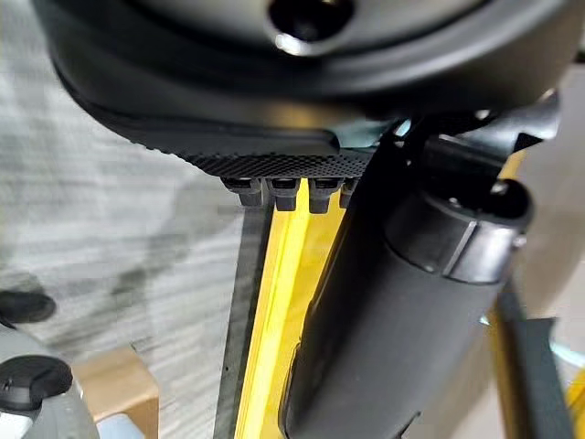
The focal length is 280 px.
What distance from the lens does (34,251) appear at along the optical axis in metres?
0.532

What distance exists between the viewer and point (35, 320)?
1.853 ft

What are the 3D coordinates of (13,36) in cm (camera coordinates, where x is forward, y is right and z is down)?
(41.4, -45.5, -30.1)

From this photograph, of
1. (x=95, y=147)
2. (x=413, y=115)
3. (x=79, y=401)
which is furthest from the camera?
(x=95, y=147)

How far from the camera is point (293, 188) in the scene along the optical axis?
0.167 meters

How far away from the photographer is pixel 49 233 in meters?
0.542

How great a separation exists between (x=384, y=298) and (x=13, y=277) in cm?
74.0

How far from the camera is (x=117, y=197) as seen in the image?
610 mm

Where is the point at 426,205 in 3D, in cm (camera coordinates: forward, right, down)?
(4.8, 2.0, -0.4)

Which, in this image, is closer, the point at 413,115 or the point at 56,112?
the point at 413,115

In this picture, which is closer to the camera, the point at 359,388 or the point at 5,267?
the point at 359,388

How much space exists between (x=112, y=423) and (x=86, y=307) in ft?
0.827

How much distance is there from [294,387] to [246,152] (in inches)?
2.45

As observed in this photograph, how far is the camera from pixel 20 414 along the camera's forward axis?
32.1 centimetres

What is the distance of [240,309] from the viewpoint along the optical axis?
1.001 m

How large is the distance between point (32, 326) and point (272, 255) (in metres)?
0.527

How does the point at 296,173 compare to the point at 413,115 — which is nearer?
the point at 413,115

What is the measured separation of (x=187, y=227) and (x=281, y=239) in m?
0.259

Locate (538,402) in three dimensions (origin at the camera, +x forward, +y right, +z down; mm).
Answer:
(126, 106, 79)

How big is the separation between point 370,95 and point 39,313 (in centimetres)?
79.0

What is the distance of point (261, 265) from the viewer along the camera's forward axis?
1.004 meters

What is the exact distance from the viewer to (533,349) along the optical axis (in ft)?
0.449

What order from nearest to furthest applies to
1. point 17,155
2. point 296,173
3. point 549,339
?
point 296,173 → point 549,339 → point 17,155
